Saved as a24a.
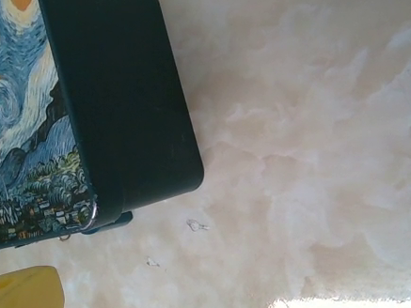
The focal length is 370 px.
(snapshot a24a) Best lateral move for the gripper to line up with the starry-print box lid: left.
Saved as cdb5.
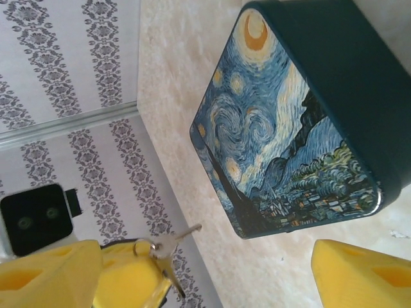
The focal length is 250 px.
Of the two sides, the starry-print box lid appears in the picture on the right.
